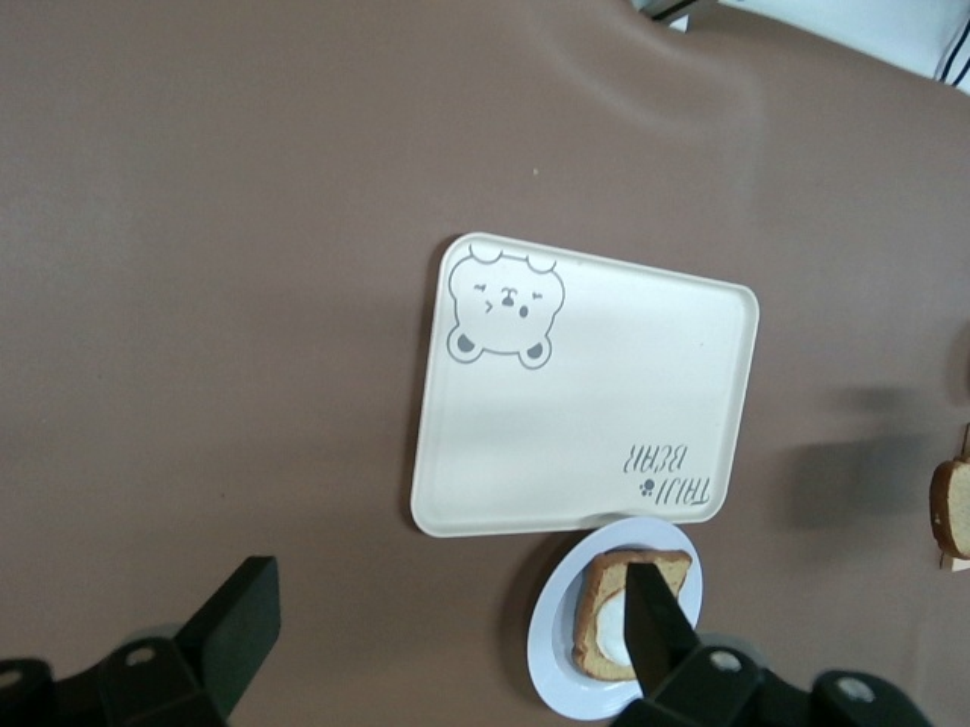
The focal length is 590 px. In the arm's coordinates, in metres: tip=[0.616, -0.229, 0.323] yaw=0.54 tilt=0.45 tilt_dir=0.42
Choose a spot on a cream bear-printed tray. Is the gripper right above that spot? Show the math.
Cream bear-printed tray: pixel (587, 379)
Where the gripper would land: (295, 400)
Error right in the image ≈ 0.273 m
Error up in the image ≈ -0.005 m (as if seen from straight overhead; perspective puts the point's pixel above the landing spot)
Image right, in the arm's axes = (cos(yaw), sin(yaw)) = (cos(0.54), sin(0.54)) = (0.858, 0.514)
Image up, in the arm's axes = (-sin(yaw), cos(yaw)) = (-0.514, 0.858)
Move = error right · image right + error up · image up = 0.273 · (0.858, 0.514) + (-0.005) · (-0.514, 0.858) = (0.237, 0.136) m
Target = tip + move = (0.616, -0.229) + (0.237, 0.136) = (0.853, -0.093) m
Distance to move = √(0.237² + 0.136²) = 0.273 m
Lined up (within 0.02 m)? 0.273 ≥ 0.02, so no
